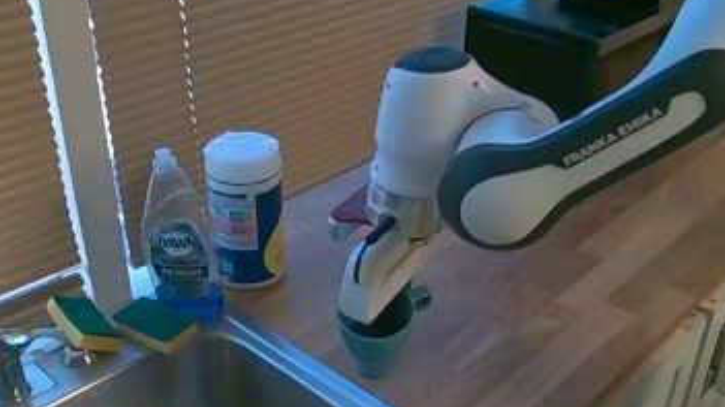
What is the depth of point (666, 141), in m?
0.649
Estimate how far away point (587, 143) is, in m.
0.660
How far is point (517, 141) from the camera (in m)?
0.703
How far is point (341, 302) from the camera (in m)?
0.841
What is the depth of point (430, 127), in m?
0.767
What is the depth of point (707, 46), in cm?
63.0
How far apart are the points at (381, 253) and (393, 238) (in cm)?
3.0
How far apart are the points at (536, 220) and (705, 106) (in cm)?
15.4
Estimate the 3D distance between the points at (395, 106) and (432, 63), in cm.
5.2
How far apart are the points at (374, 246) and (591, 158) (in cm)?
23.4
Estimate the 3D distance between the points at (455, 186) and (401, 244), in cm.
14.6
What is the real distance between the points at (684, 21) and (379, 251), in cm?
33.4
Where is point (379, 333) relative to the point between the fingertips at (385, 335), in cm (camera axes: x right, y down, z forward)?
-0.8, -0.3, -0.8
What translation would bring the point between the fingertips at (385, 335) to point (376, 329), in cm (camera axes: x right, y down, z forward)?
-1.0, -0.8, -1.0
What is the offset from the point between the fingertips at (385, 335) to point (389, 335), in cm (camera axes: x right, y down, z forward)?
0.3, -0.2, -1.6
